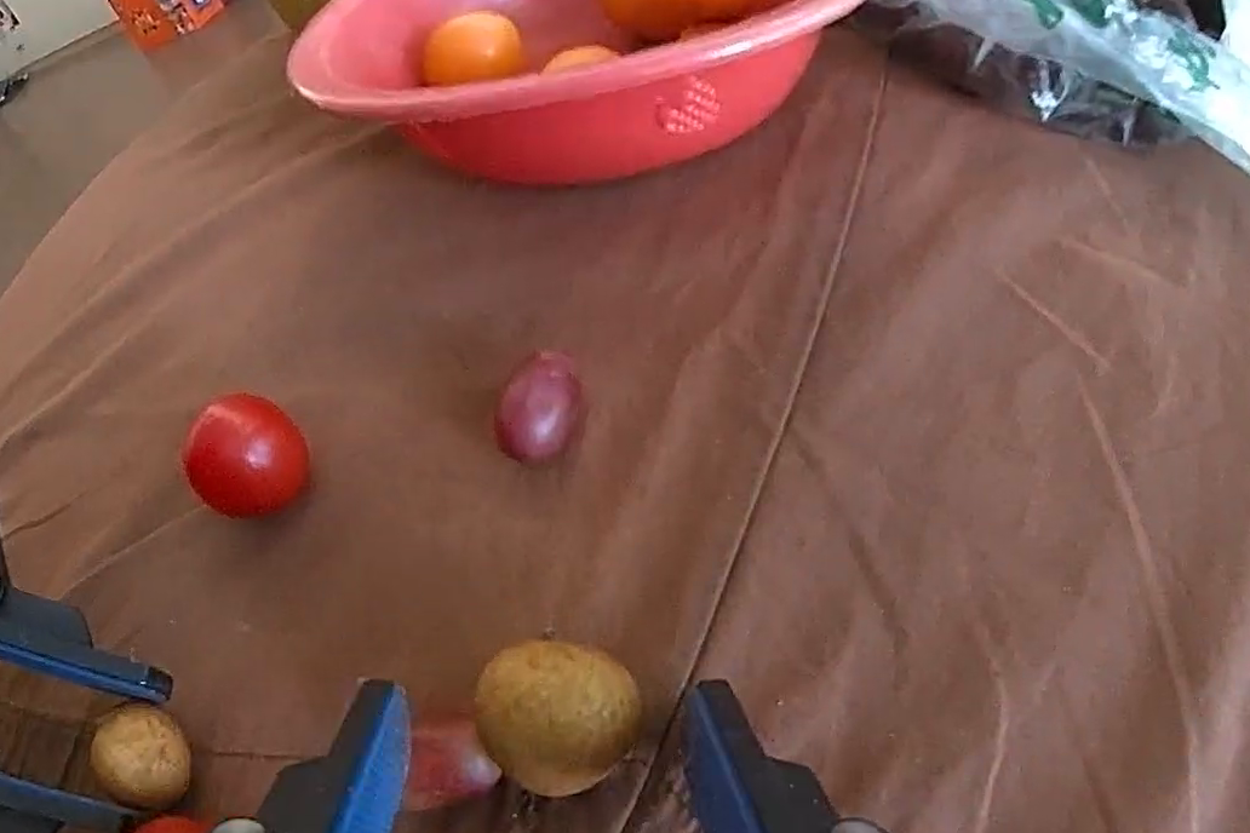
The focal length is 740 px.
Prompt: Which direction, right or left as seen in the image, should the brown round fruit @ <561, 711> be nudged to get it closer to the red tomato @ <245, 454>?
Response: Left

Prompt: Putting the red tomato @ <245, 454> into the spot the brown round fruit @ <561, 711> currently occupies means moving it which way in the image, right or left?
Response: Right

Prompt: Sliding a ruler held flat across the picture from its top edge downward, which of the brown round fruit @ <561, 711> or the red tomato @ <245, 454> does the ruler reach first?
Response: The red tomato

